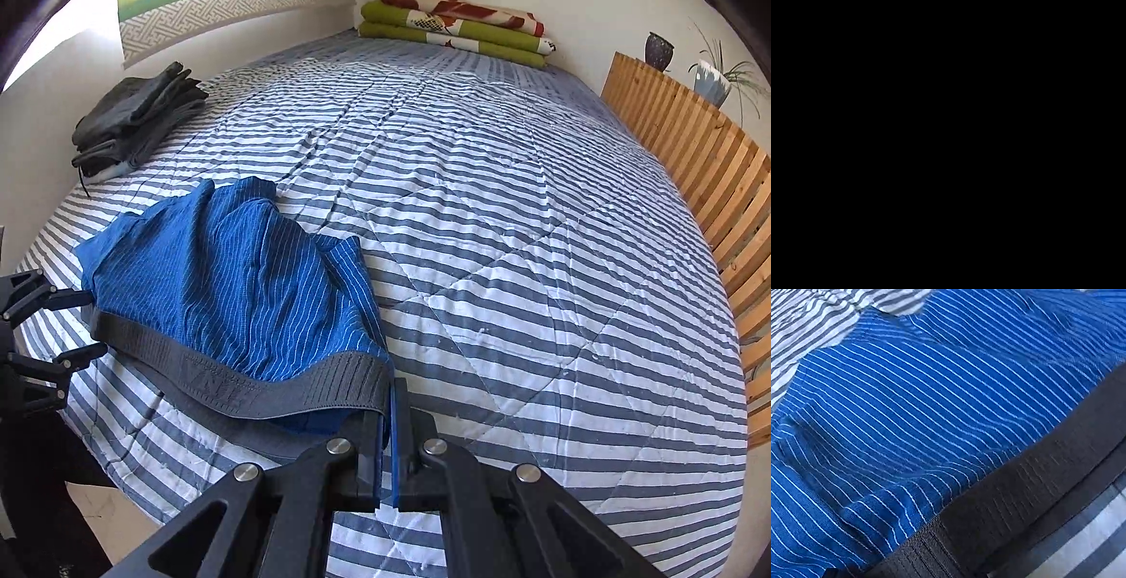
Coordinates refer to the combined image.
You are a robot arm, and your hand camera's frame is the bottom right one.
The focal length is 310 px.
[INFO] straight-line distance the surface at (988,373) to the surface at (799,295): 0.310 m
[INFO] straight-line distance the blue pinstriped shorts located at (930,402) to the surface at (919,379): 0.018 m
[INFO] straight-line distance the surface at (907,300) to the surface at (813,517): 0.215 m
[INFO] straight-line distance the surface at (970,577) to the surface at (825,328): 0.257 m
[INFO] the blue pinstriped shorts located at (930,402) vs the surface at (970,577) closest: the surface at (970,577)
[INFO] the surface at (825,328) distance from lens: 0.270 m
